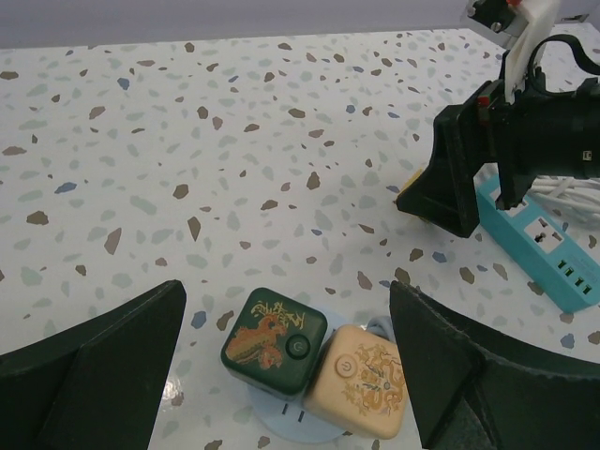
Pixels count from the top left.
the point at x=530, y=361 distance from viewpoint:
6.9 centimeters
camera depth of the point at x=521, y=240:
37.5 centimeters
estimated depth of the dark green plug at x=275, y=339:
23.1 centimeters
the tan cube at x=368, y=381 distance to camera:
22.6 centimeters
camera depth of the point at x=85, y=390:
8.1 centimeters
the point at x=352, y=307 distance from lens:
34.1 centimeters
